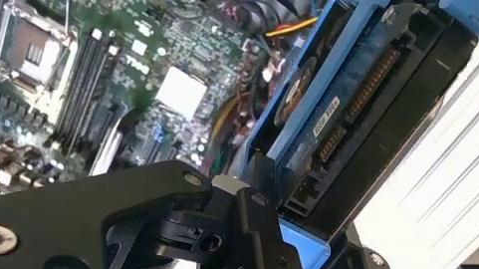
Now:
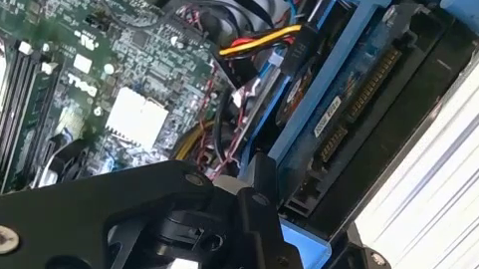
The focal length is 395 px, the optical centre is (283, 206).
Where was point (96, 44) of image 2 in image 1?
[151, 31]
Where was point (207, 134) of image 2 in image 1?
[243, 102]
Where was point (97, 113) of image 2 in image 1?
[148, 88]
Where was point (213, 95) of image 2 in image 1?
[244, 73]
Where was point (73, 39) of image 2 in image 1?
[133, 27]
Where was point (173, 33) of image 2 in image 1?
[214, 23]
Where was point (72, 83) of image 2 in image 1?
[129, 63]
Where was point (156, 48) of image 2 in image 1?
[199, 35]
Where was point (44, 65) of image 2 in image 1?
[111, 47]
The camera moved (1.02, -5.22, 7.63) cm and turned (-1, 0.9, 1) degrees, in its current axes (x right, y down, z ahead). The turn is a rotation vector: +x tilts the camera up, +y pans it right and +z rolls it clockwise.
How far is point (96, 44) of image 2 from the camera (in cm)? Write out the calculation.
Same point in image 1: (151, 31)
Lens distortion: small
With the camera's turn undone = (151, 31) rotated by (1, -0.9, -1) degrees = (140, 24)
Parallax in x = 140 - 96 = 44 px
Pixels from centre = 140 - 283 = -143 px
Depth = (focal length · move right - pixels from centre · move ahead) / parallax = (395 · 1.02 - (-143) · 7.63) / 44 = (402.9 - (-1091.09)) / 44 = 1493.99 / 44 = 34.0 cm
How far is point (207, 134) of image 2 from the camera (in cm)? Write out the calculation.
Same point in image 1: (243, 102)
Lens distortion: small
With the camera's turn undone = (243, 102) rotated by (1, -0.9, -1) degrees = (235, 95)
Parallax in y = 95 - 134 = -39 px
Pixels from centre = 95 - 206 = -111 px
Depth = (focal length · move down - pixels from centre · move ahead) / parallax = (395 · (-5.22) - (-111) · 7.63) / (-39) = (-2061.9 - (-846.93)) / (-39) = -1214.97 / (-39) = 31.2 cm
